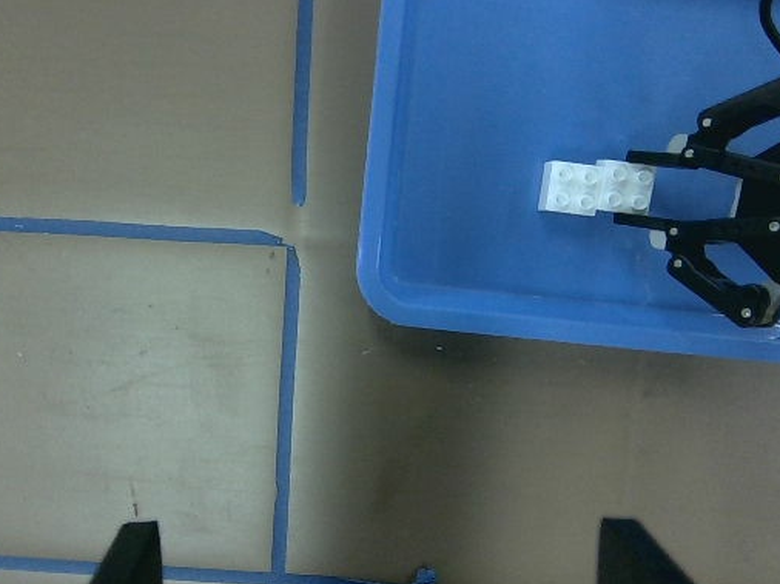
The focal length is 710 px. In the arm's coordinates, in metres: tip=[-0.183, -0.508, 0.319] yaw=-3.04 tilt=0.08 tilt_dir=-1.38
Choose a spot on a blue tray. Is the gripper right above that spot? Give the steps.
Blue tray: at (551, 33)
Where the gripper would land: (353, 336)
Error right in the picture ≈ 0.134 m
Error up in the picture ≈ 0.198 m
Picture right, in the arm's axes = (cos(yaw), sin(yaw)) = (cos(-3.04), sin(-3.04)) = (-0.995, -0.101)
Picture up, in the arm's axes = (-sin(yaw), cos(yaw)) = (0.101, -0.995)
Move = error right × picture right + error up × picture up = 0.134 × (-0.995, -0.101) + 0.198 × (0.101, -0.995) = (-0.113, -0.211) m
Target = tip + move = (-0.183, -0.508) + (-0.113, -0.211) = (-0.296, -0.719) m
Length of the move = √((-0.113)² + (-0.211)²) = 0.239 m
Lined up (within 0.02 m)? 0.239 ≥ 0.02, so no
